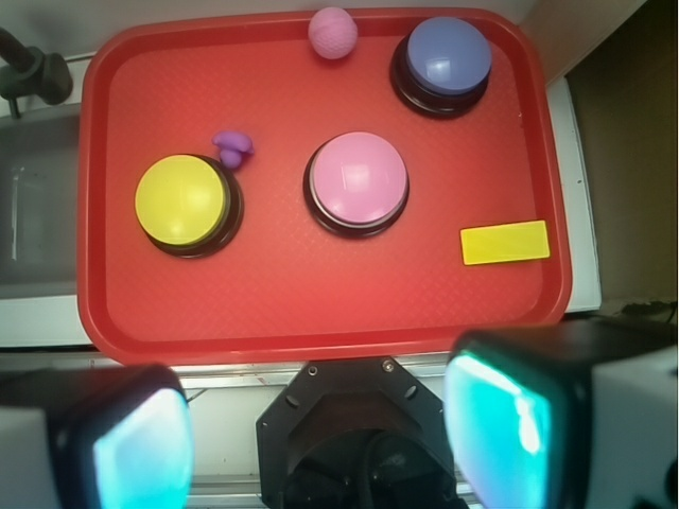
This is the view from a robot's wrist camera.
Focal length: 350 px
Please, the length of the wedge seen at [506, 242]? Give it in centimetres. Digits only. 7
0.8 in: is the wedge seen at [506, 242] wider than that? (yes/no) Yes
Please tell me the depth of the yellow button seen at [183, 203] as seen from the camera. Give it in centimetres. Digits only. 26
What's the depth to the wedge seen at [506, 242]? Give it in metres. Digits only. 0.28
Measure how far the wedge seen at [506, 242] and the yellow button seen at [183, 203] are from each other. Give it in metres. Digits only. 0.26
